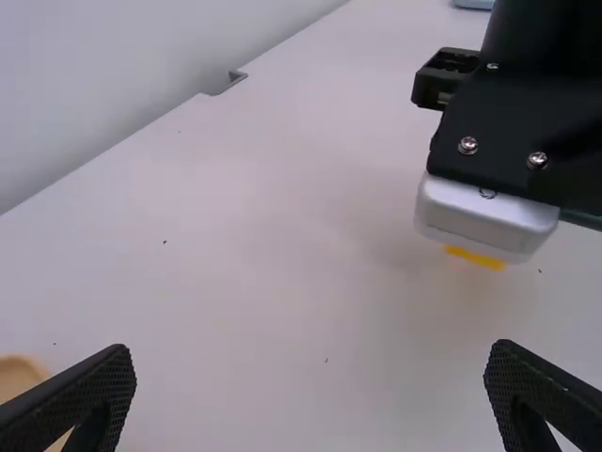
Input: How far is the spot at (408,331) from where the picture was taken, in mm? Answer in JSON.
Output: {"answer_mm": 234}
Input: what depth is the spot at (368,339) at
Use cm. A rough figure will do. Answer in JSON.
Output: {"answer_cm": 23}
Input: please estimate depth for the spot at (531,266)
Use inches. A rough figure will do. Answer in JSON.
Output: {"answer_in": 10}
